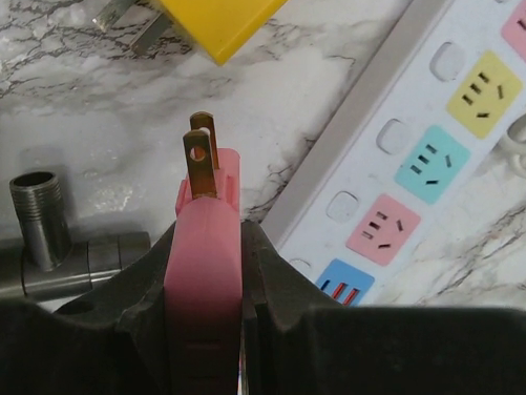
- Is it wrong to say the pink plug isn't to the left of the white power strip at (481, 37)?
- yes
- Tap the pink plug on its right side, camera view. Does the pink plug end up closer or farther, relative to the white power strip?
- farther
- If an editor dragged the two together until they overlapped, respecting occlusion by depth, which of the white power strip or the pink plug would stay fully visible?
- the pink plug
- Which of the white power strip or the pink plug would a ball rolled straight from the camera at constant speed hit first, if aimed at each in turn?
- the pink plug
